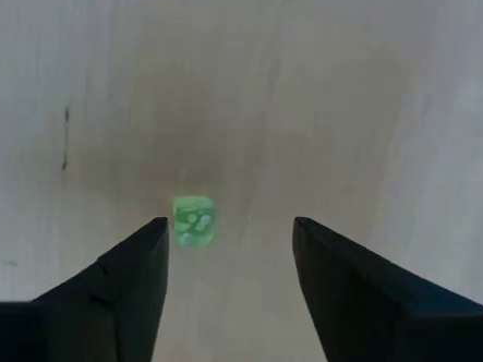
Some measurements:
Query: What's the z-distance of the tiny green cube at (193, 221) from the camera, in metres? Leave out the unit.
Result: 0.126
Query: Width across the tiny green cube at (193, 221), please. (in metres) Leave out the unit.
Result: 0.014
